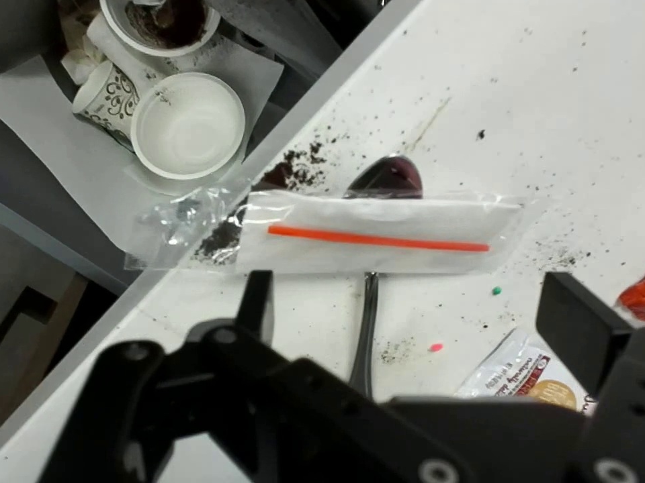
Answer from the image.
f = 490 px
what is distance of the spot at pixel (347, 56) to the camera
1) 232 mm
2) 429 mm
1

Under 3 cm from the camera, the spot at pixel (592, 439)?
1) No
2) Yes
1

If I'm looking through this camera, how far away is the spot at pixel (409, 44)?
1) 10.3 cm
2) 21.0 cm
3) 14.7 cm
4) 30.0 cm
2

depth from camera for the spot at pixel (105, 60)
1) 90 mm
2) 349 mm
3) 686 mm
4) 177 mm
3

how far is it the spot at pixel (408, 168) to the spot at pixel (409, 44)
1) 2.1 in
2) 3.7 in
1

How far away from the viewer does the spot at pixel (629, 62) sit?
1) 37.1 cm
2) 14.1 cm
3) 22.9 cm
3

